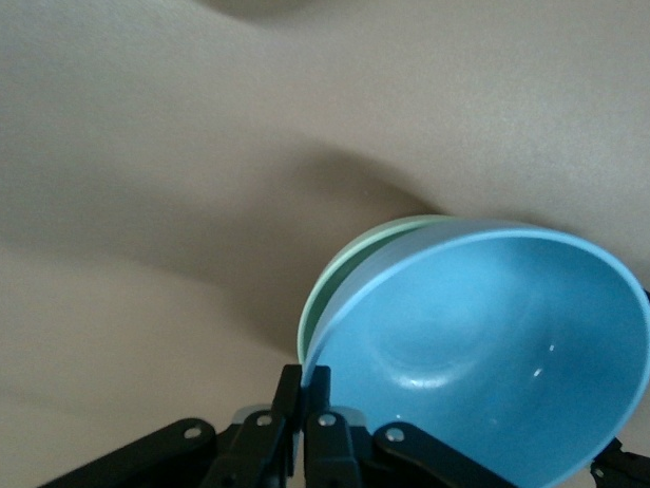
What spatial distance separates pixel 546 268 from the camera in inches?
6.59

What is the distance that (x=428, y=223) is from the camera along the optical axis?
20.3 cm

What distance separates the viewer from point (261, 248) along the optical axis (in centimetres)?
24.4

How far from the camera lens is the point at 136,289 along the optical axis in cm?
25.2

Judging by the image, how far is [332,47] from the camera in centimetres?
20.7

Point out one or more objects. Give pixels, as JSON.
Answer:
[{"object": "green bowl", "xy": [343, 268]}]

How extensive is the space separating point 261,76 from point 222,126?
3.3cm

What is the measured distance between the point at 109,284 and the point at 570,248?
0.805 ft

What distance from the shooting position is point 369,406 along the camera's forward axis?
189mm

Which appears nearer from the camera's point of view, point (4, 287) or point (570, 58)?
point (570, 58)

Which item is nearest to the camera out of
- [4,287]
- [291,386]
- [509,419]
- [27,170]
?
[291,386]

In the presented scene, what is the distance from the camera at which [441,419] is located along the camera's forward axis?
0.193 metres

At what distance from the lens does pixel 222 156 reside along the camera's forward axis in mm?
225

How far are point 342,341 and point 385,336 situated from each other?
0.024 metres

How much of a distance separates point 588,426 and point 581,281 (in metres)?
0.059

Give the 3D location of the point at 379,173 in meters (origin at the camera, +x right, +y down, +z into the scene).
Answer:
(0.030, -0.039, 0.229)

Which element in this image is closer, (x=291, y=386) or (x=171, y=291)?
(x=291, y=386)

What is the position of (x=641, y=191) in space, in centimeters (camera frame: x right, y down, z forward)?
(18.5, -3.1, 23.5)
